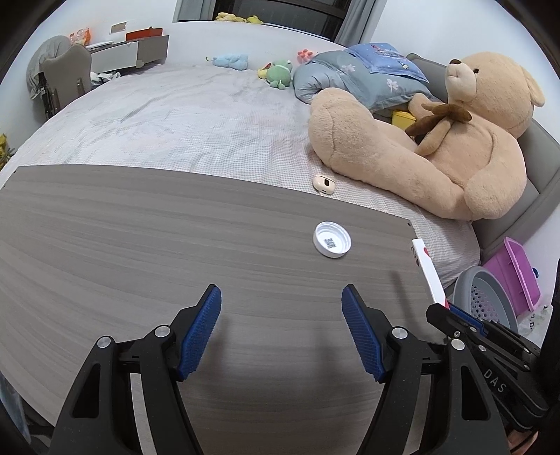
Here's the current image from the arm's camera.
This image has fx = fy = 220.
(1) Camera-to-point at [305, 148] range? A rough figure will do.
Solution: about 55 cm
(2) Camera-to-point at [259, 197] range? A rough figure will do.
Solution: about 24 cm
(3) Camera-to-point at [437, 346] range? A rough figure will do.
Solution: about 7 cm
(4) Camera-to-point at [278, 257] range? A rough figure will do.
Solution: about 20 cm
